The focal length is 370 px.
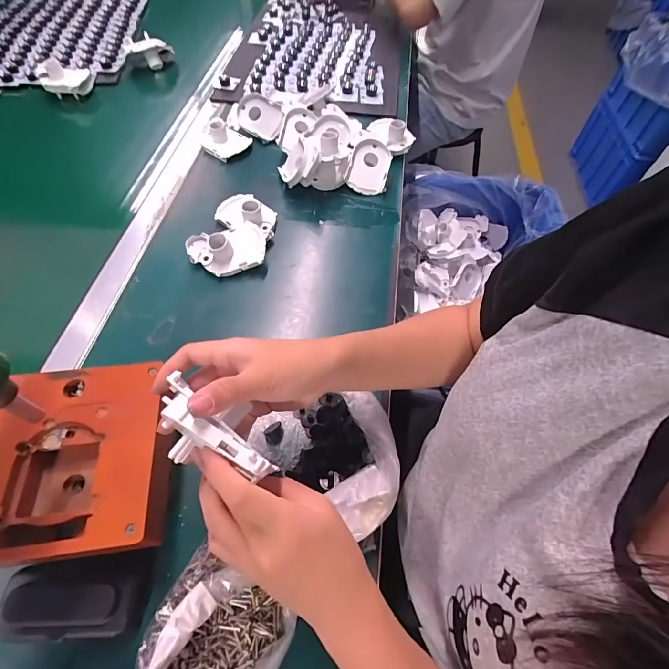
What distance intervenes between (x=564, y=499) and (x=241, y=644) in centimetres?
26.8

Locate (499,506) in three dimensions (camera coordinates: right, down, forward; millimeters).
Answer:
(118, 123, 266)

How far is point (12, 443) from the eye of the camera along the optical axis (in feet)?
1.003

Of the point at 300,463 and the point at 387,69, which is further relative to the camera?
the point at 387,69

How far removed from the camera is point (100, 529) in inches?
10.81

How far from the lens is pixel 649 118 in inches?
46.84

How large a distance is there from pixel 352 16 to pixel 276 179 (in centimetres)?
58.6

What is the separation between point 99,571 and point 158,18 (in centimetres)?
135.3

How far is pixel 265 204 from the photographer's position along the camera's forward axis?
21.55 inches

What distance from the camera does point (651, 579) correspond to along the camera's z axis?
0.536 ft

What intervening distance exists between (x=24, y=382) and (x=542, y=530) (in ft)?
1.371

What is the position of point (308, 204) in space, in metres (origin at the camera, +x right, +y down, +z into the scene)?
(-0.039, -0.198, 0.566)

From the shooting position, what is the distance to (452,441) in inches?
11.78

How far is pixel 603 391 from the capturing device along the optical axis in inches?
8.13

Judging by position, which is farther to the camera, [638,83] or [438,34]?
[638,83]

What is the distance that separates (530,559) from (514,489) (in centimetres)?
4.4

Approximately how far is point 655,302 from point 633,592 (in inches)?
5.50

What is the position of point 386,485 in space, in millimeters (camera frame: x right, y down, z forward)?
(47, 135, 331)

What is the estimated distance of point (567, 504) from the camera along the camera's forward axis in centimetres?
21.0

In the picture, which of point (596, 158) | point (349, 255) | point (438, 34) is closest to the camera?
point (349, 255)

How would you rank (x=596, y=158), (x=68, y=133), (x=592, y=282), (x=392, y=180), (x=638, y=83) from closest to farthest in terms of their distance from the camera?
(x=592, y=282), (x=392, y=180), (x=68, y=133), (x=638, y=83), (x=596, y=158)

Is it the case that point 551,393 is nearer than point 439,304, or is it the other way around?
point 551,393

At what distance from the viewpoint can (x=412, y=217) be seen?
865 millimetres
